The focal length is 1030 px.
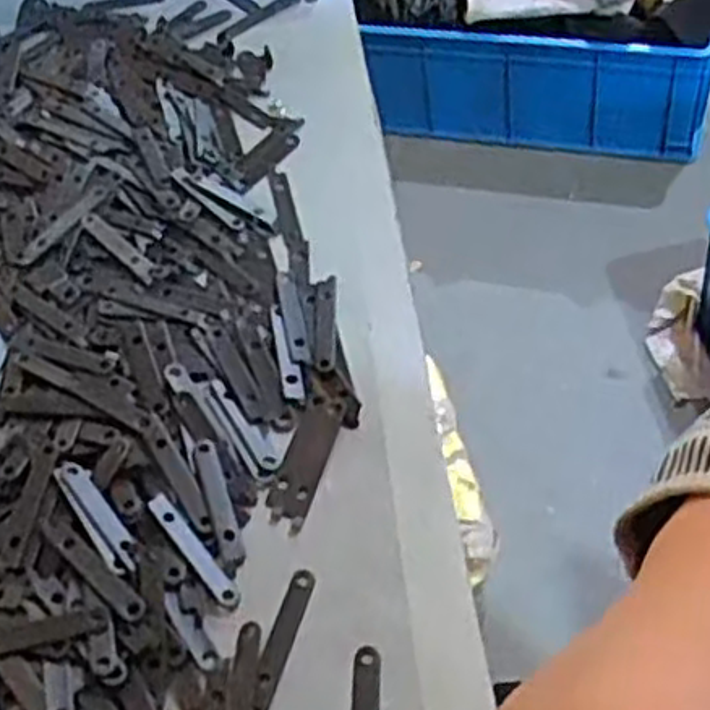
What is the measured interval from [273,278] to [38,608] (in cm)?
16.9

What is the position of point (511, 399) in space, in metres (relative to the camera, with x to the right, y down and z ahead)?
(0.208, 0.059, 1.375)

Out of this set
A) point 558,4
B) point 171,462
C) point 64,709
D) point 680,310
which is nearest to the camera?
point 64,709

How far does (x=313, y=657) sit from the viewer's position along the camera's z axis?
0.35 meters

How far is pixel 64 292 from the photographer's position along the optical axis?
1.494 ft

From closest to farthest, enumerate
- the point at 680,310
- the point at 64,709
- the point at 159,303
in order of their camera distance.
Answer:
the point at 64,709 → the point at 159,303 → the point at 680,310

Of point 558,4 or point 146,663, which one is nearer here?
point 146,663

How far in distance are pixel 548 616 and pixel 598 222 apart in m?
0.68

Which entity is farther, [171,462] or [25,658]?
[171,462]

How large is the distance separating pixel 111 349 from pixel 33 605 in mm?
113

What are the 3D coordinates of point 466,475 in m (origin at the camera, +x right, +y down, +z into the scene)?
(0.125, 0.135, 1.169)

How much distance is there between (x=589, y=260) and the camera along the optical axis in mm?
1725

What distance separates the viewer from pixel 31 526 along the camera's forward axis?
0.38 meters

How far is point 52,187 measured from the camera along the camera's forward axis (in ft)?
1.62

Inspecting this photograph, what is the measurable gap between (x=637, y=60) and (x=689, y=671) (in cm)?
135.1

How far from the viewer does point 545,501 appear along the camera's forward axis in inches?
50.81

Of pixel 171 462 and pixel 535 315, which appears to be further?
pixel 535 315

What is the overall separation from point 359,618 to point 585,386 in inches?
41.83

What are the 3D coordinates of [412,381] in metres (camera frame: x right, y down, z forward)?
(0.023, 0.011, 0.412)

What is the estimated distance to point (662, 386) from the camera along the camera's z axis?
137.7cm

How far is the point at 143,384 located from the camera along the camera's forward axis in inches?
16.46

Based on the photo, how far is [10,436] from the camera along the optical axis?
15.90 inches

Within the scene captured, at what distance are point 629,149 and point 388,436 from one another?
1.31 meters
